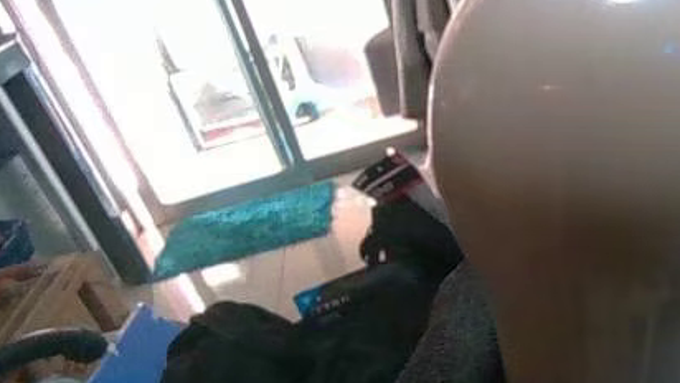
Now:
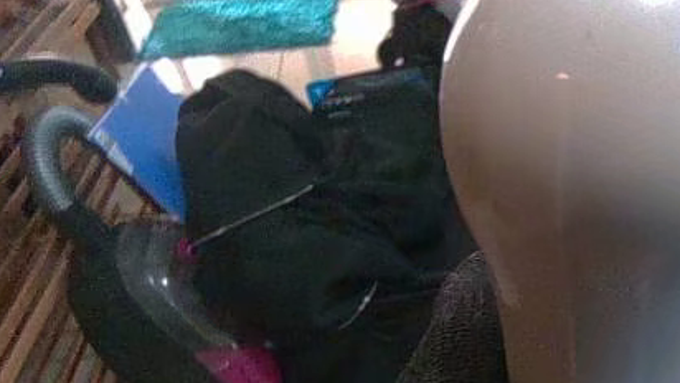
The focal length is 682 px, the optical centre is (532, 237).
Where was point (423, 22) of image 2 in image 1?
[398, 216]
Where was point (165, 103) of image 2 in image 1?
[159, 342]
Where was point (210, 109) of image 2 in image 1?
[194, 349]
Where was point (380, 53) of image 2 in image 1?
[363, 251]
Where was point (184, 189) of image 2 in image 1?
out of view
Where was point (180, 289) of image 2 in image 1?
out of view
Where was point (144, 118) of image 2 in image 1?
[134, 366]
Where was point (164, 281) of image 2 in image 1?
out of view
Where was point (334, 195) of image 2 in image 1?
out of view
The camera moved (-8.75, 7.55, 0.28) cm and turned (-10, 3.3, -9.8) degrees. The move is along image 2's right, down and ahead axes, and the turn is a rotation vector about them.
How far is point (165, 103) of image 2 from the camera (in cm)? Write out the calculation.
In image 1: (159, 342)
Lens distortion: small
Corrected for the turn = (159, 342) rotated by (10, -3.3, 9.8) degrees = (105, 154)
Parallax in x = 105 - 165 = -60 px
Pixels from centre = 105 - 532 = -427 px
Depth = (focal length * move right - pixels from centre * move ahead) / parallax = (682 * (-8.75) - (-427) * 0.28) / (-60) = (-5967.5 - (-119.56)) / (-60) = -5847.94 / (-60) = 97.5 cm
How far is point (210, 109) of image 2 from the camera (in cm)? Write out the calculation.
In image 1: (194, 349)
Lens distortion: small
Corrected for the turn = (194, 349) rotated by (10, -3.3, 9.8) degrees = (142, 167)
Parallax in x = 142 - 210 = -68 px
Pixels from centre = 142 - 532 = -390 px
Depth = (focal length * move right - pixels from centre * move ahead) / parallax = (682 * (-8.75) - (-390) * 0.28) / (-68) = (-5967.5 - (-109.2)) / (-68) = -5858.3 / (-68) = 86.2 cm
